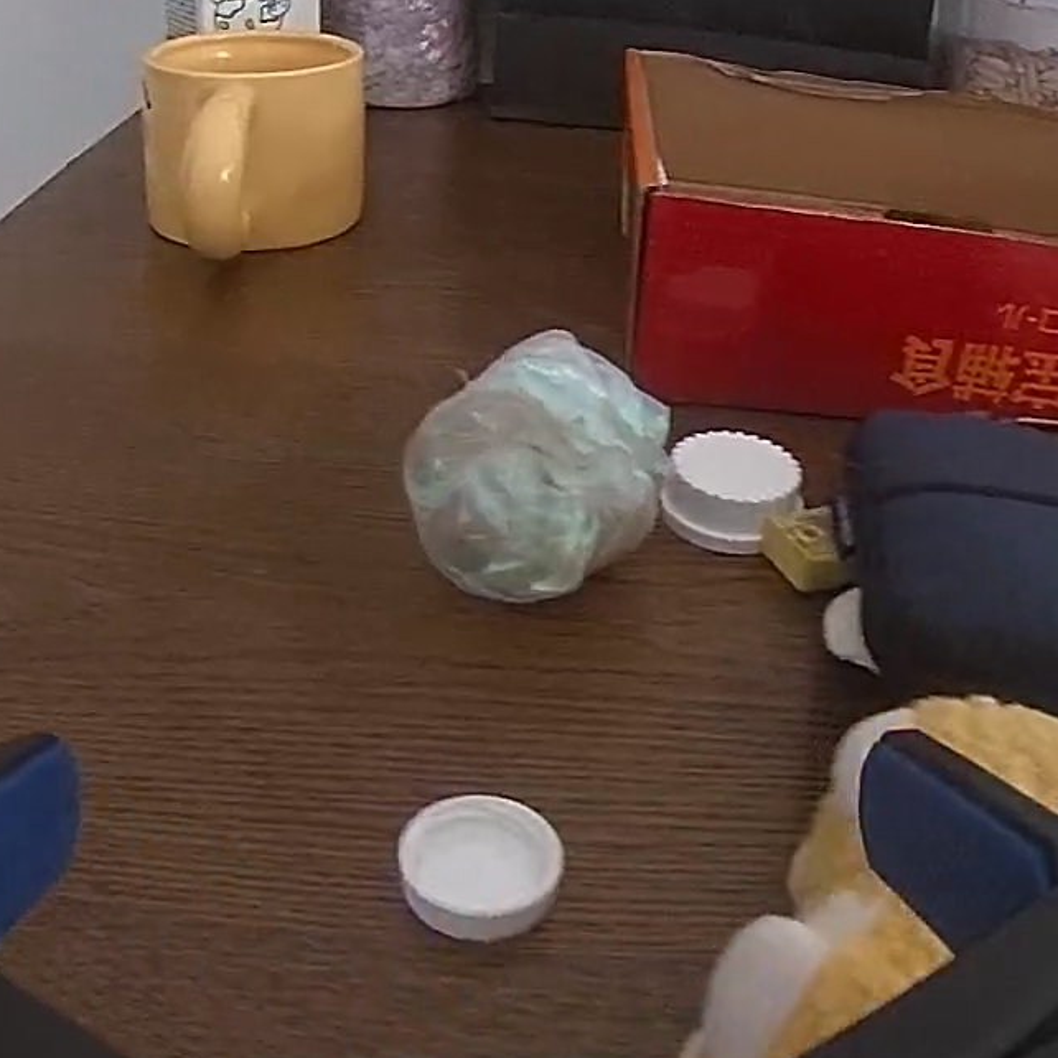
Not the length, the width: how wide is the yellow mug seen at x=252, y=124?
~9.1 centimetres
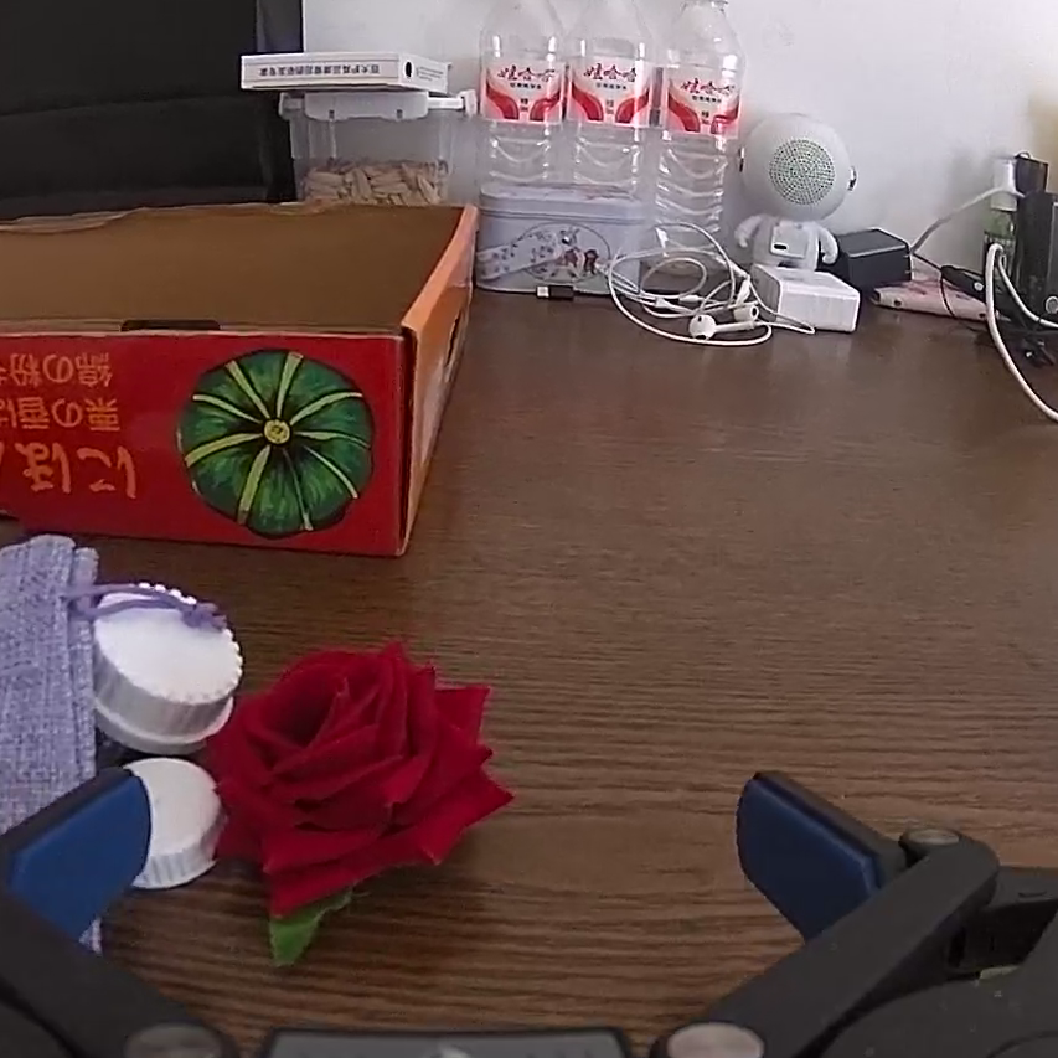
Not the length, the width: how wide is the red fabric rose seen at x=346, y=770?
~5.2 centimetres
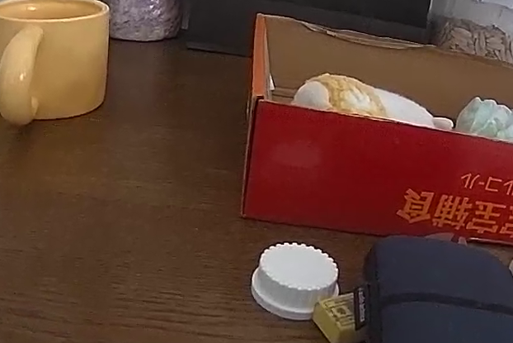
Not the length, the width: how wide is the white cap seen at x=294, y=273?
~3.6 centimetres
